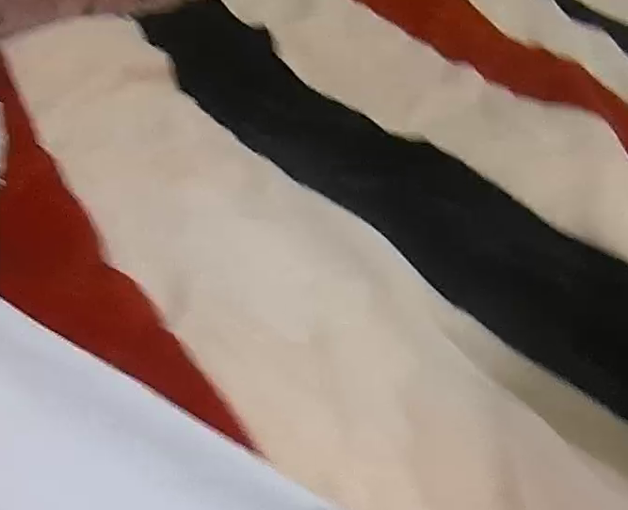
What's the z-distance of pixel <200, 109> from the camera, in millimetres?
I'd estimate 465 mm.
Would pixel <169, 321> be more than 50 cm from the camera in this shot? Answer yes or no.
No
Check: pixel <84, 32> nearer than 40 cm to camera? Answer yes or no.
No
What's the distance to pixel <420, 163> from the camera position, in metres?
Its depth is about 0.373 m.
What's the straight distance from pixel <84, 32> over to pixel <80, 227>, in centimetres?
approx 33.7 cm
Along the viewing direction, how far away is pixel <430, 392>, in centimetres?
21.8 cm.
